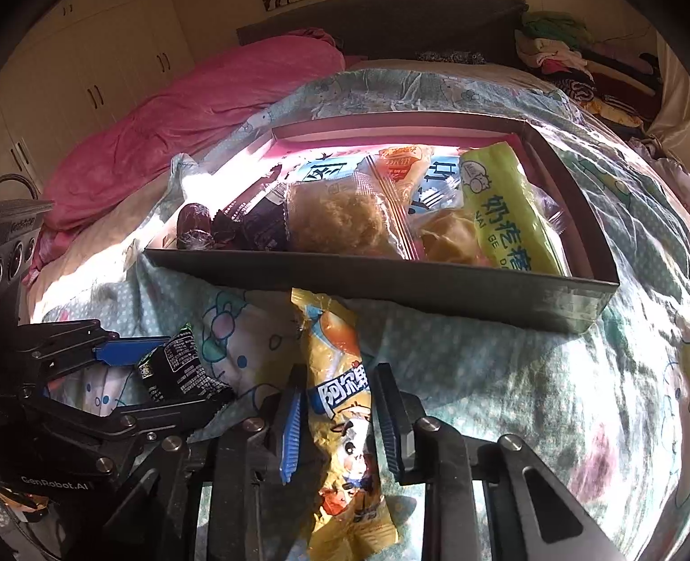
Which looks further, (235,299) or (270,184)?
(270,184)

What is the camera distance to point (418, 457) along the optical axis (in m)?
0.066

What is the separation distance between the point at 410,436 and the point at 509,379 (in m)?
0.061

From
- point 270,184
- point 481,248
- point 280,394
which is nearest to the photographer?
point 280,394

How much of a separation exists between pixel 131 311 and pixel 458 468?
0.233 meters

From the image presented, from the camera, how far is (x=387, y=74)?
470 mm

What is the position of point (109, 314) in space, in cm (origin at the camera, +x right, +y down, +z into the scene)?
(-20.2, 2.4, 17.1)

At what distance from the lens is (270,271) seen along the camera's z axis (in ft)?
0.461

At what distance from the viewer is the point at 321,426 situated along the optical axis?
8.5 centimetres

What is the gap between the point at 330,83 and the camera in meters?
0.533

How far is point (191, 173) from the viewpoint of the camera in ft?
0.917

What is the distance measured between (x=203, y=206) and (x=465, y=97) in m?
0.480

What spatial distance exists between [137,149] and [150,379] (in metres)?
0.611

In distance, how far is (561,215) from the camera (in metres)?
0.121

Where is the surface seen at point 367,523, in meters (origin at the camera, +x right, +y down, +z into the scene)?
(0.007, 0.074, 0.060)

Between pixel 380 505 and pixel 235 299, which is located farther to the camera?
pixel 235 299

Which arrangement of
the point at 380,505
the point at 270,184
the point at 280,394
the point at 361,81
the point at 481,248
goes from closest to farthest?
the point at 380,505 < the point at 280,394 < the point at 481,248 < the point at 270,184 < the point at 361,81

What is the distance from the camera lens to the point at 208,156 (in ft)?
1.250

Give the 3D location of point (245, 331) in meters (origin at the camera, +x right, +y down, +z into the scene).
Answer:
(-0.055, 0.027, 0.144)

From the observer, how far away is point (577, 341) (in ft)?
0.324

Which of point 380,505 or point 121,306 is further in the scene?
point 121,306

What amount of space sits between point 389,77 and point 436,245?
54.8 centimetres

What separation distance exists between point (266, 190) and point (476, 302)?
0.163m
